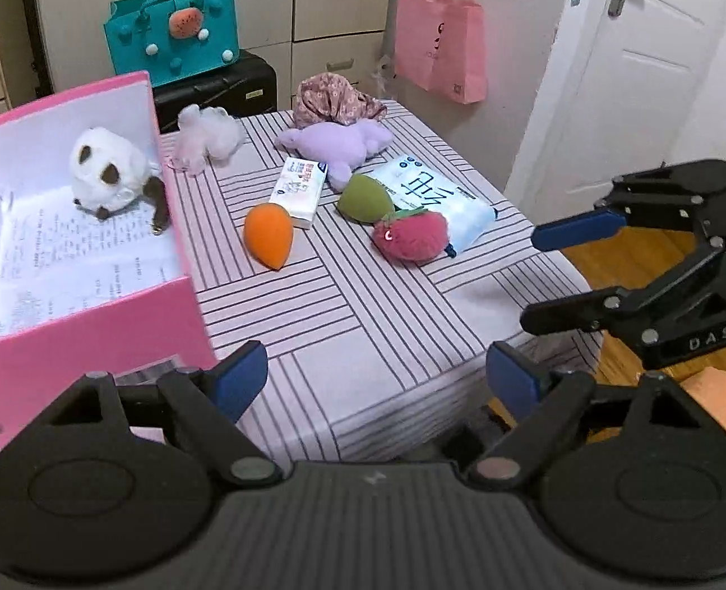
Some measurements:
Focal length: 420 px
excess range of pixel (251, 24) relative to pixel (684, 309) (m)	0.803
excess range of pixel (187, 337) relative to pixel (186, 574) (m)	0.164
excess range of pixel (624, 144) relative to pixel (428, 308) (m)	0.785
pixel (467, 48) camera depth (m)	0.841
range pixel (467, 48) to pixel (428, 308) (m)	0.811
